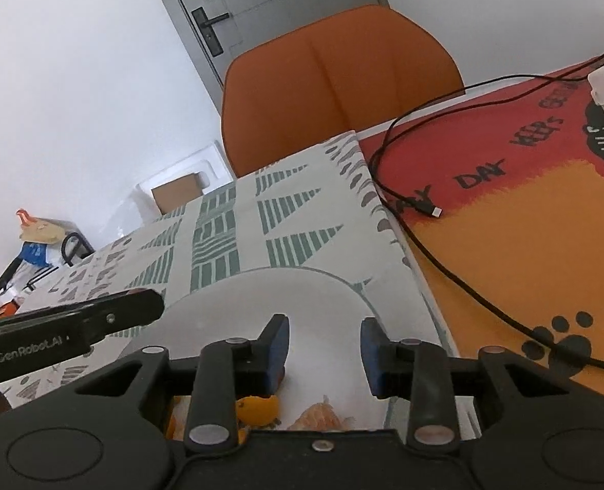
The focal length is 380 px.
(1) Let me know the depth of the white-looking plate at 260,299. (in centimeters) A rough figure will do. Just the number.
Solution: 26
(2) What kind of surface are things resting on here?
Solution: A table with a patterned cloth
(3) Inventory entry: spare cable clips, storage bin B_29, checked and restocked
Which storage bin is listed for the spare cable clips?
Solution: B_29
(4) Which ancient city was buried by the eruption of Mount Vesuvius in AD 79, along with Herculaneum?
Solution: Pompeii
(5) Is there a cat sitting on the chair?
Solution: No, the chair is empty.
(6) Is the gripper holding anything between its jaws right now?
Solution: No, the jaws are open and don't appear to be holding anything.
